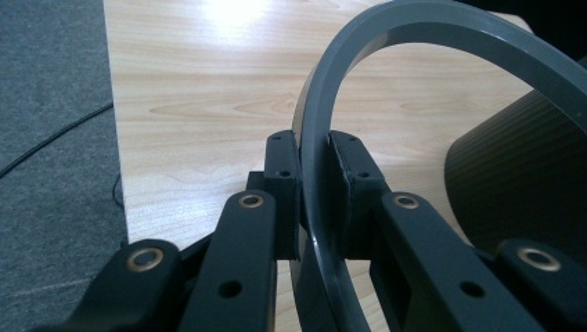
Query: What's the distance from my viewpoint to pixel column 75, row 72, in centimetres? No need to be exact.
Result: 89
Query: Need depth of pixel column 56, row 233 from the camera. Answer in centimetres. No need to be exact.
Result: 71
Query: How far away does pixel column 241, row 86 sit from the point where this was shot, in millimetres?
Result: 308
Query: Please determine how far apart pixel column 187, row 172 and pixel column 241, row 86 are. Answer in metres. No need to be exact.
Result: 0.11
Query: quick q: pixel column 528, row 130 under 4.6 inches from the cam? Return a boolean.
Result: False
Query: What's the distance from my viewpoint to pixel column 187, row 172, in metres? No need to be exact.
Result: 0.25
